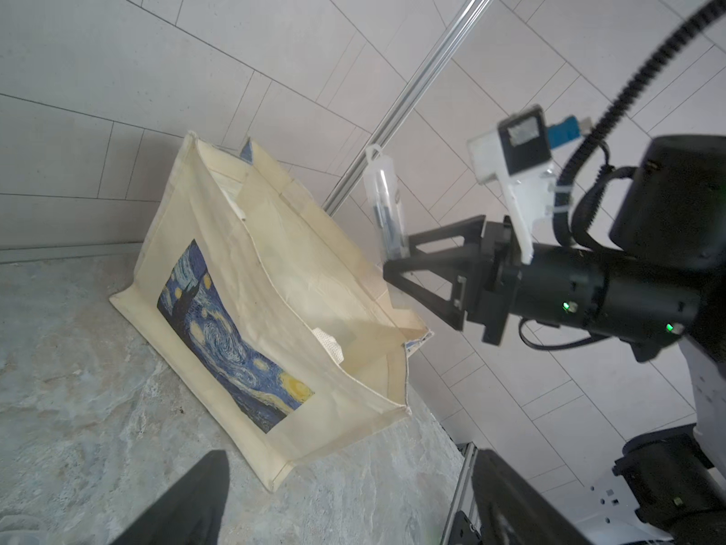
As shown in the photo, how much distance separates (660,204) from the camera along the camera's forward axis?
202 mm

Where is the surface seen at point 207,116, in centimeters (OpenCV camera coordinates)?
(-24.0, -22.3, 46.9)

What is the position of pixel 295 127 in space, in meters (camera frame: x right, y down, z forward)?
(-0.133, -0.262, 0.599)

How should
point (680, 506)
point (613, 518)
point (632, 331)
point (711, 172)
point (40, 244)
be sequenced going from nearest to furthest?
point (711, 172), point (632, 331), point (680, 506), point (613, 518), point (40, 244)

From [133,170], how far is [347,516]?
23.20 inches

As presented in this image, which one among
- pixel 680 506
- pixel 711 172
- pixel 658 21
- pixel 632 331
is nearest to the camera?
pixel 711 172

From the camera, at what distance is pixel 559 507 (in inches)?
27.89

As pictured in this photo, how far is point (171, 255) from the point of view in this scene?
1.230 feet

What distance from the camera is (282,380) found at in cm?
34.5

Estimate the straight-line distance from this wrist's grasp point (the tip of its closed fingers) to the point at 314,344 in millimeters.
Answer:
184

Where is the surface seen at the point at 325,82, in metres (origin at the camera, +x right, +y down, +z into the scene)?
(-0.070, -0.322, 0.567)

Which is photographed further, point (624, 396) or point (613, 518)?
point (624, 396)

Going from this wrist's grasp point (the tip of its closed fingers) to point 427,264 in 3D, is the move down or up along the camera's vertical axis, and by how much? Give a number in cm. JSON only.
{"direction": "up", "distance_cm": 6.0}

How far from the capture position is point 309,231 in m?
0.42

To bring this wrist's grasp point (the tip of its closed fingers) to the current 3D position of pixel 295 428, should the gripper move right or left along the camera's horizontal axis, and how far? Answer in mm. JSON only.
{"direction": "left", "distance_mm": 84}

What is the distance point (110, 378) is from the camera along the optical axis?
0.37 metres

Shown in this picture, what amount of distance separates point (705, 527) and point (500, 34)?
0.78m

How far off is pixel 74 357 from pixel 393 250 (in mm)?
408

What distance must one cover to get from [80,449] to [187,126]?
0.41 meters

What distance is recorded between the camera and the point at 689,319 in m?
0.21

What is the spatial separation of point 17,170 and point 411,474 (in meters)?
0.75

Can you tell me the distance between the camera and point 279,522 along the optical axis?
390mm

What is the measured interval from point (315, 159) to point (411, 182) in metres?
0.25

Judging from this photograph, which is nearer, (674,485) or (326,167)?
(674,485)

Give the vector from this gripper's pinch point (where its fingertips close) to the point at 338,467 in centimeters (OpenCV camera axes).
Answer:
(-3.9, 25.2, 40.5)

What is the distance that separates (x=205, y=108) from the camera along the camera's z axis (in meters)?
0.46
